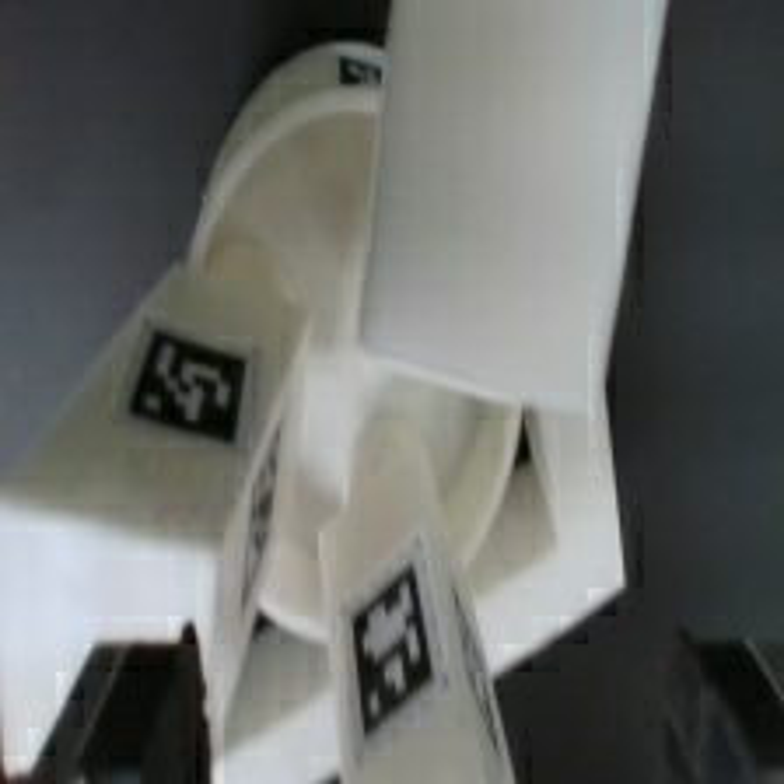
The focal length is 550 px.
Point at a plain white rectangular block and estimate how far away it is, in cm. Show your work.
Position in the image: (512, 131)
Edge pixels: (379, 182), (633, 208)
Size in pixels = √((633 − 379)² + (208 − 182)²) = 255 px
Actual size ≈ 3.5 cm
Depth = focal length × actual size / size in pixels = 550 × 3.5 / 255 = 7.5 cm
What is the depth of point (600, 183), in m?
0.075
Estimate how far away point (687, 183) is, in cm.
18.6
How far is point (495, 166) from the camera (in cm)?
7.4
